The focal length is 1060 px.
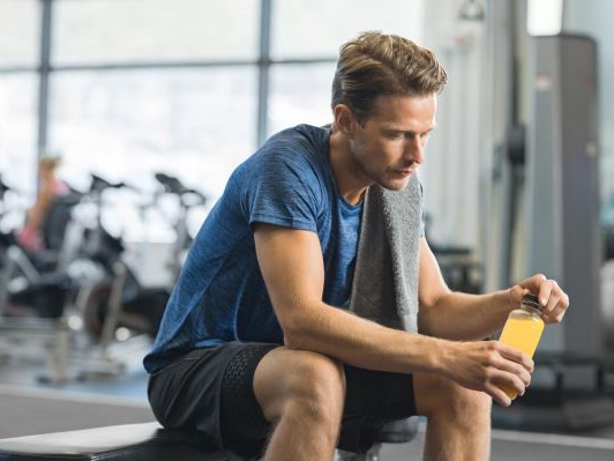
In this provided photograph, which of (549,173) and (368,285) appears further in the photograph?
(549,173)

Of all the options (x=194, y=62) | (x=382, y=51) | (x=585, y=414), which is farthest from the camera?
(x=194, y=62)

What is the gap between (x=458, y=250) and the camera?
5857 millimetres

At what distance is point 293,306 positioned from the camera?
60.3 inches

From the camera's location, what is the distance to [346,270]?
5.77 ft

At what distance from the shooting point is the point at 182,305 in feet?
5.73

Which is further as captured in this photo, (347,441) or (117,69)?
(117,69)

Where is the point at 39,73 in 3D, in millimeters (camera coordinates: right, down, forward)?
(-2183, -1283, 8673)

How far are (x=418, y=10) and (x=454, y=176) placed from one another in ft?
5.10

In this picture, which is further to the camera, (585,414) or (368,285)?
(585,414)

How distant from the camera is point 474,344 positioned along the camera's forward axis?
1.47 metres

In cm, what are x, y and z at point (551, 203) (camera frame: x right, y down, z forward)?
(90, -10, 389)

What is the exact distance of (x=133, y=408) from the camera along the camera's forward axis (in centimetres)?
397

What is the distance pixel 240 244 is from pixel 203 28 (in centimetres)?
683

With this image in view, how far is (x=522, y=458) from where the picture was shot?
10.0 ft

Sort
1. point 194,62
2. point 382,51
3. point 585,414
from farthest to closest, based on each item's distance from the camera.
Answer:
point 194,62 → point 585,414 → point 382,51

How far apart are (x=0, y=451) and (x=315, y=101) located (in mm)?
6528

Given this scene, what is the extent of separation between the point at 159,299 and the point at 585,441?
2657 millimetres

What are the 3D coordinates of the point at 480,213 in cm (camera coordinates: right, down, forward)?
(91, -9, 554)

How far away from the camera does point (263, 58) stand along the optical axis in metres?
7.98

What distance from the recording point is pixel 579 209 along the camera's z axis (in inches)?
153

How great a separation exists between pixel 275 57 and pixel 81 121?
178 cm

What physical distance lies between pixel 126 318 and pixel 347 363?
4075 millimetres
